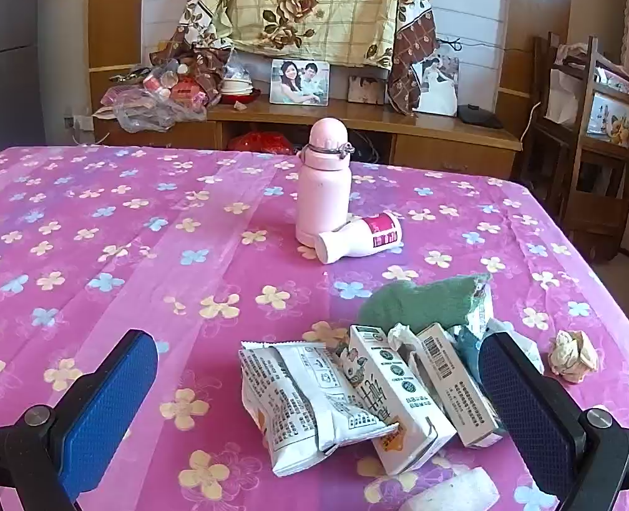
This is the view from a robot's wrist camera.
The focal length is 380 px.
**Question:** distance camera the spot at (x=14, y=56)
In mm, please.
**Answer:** ~1167mm

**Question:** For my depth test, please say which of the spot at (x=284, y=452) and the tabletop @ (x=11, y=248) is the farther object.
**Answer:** the tabletop @ (x=11, y=248)

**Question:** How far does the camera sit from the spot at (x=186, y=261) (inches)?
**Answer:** ~18.3in

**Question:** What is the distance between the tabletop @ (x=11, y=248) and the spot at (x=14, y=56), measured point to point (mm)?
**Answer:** ~1450mm

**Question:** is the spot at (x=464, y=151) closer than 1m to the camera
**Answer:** no

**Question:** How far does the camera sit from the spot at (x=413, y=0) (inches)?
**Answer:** ~48.5in

